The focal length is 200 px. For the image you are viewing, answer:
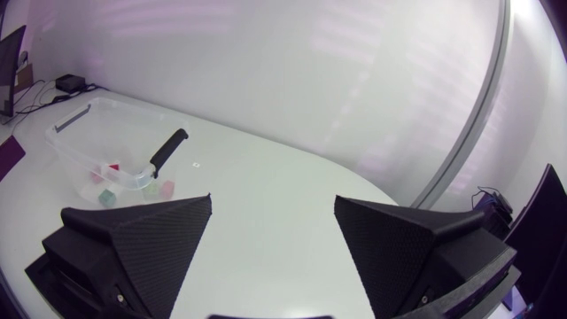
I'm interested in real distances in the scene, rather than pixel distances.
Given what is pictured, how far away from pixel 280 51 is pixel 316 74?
0.14m

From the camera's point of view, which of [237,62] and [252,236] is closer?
[252,236]

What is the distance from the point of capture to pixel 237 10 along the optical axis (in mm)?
552

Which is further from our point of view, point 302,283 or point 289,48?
point 289,48

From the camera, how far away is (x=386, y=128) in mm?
706

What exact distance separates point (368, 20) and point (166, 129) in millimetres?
680

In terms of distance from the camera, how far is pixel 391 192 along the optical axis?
0.86 metres

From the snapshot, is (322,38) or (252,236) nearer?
(252,236)

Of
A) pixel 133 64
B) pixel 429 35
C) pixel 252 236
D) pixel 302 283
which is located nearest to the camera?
pixel 302 283

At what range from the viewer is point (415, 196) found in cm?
85.8

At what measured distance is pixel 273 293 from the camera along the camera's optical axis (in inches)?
11.67

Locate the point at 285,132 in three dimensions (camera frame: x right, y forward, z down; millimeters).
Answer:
(39, 764, -64)

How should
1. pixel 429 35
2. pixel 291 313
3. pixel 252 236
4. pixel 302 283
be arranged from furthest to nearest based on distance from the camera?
pixel 429 35, pixel 252 236, pixel 302 283, pixel 291 313

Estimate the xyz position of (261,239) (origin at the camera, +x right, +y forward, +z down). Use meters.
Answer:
(-0.029, 0.395, 0.190)

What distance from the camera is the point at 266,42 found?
605 millimetres

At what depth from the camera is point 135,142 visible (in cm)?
37.0

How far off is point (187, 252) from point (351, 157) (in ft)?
2.60

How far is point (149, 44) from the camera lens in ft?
2.04

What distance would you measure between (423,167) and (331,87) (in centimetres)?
59.7

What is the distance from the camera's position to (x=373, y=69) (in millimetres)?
605

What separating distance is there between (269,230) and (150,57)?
30.91 inches

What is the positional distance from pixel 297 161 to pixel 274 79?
296mm

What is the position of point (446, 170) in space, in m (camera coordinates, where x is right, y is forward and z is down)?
(0.587, 0.502, 0.073)
